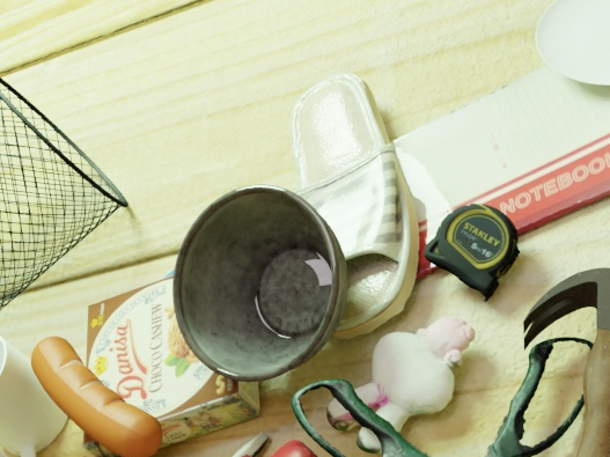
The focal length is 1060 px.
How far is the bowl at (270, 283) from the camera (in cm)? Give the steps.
Opposite edges: (260, 186), (260, 381)
Real span ≈ 14.8 cm
Span in pixels = 381 - 186 = 195 px
Depth = focal length · real span / span in pixels = 1060 · 14.8 / 195 = 80.5 cm
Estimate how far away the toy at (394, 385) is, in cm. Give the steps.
Opposite edges: (460, 319), (358, 447)
Real span ≈ 11.8 cm
Span in pixels = √((460 - 358)² + (447 - 319)²) = 164 px
Depth = focal length · real span / span in pixels = 1060 · 11.8 / 164 = 76.3 cm
